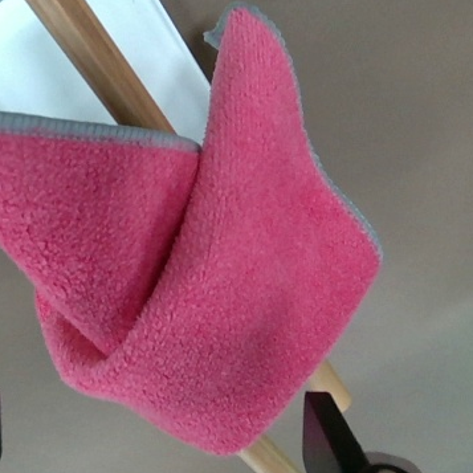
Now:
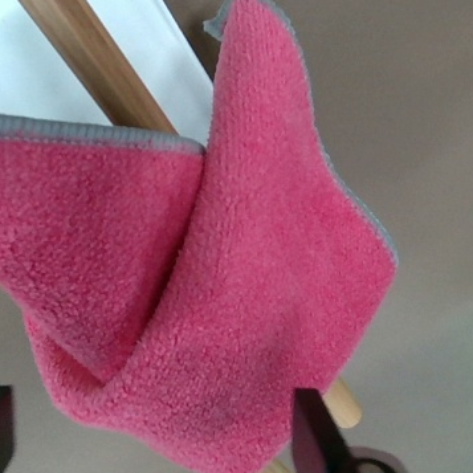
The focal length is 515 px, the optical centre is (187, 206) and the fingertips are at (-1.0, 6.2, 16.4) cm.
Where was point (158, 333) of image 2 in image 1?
[155, 309]
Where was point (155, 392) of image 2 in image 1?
[152, 363]
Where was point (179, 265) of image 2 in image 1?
[175, 249]
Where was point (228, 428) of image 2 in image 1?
[220, 401]
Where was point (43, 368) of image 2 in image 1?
[52, 349]
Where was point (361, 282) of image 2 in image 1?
[346, 273]
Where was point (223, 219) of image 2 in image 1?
[215, 209]
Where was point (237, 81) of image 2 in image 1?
[231, 87]
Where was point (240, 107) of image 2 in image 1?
[232, 110]
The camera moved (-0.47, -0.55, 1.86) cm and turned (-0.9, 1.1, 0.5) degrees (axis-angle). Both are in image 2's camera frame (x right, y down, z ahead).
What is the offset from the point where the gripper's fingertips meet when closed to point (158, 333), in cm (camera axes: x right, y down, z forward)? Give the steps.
Match in image 1: (155, 309)
Lens distortion: small
Corrected for the turn = (155, 309) rotated by (0.9, -1.1, -0.5) degrees = (146, 301)
Shift in y = 301 - 333 = -32 px
Pixels from centre = 301 - 206 = 95 px
Depth = (focal length * move down - pixels from centre * move ahead) / shift = (515 * (-0.55) - 95 * 1.86) / (-32) = (-283.25 - 176.7) / (-32) = -459.95 / (-32) = 14.4 cm
Right of the camera = (x - centre x) * depth / focal length = (158 - 187) * 14.4 / 515 = -0.8 cm
Down from the camera = (y - centre y) * depth / focal length = (333 - 206) * 14.4 / 515 = 3.6 cm
Offset = (right, down, depth) - fingertips = (-0.8, 3.6, 14.4) - (-1.0, 6.2, 16.4) = (0.2, -2.6, -2.0) cm
If I closed now, would that point be between the fingertips? no
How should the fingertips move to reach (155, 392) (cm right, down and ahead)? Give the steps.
Match in image 1: (152, 363)
Lens distortion: small
Corrected for the turn = (152, 363) rotated by (0.9, -1.1, -0.5) degrees = (144, 355)
Shift in y = 355 - 392 = -37 px
Pixels from centre = 355 - 206 = 149 px
Depth = (focal length * move down - pixels from centre * move ahead) / shift = (515 * (-0.55) - 149 * 1.86) / (-37) = (-283.25 - 277.14) / (-37) = -560.39 / (-37) = 15.1 cm
Right of the camera = (x - centre x) * depth / focal length = (155 - 187) * 15.1 / 515 = -0.9 cm
Down from the camera = (y - centre y) * depth / focal length = (392 - 206) * 15.1 / 515 = 5.5 cm
Offset = (right, down, depth) - fingertips = (-0.9, 5.5, 15.1) - (-1.0, 6.2, 16.4) = (0.1, -0.7, -1.3) cm
If I closed now, would that point be between the fingertips? yes
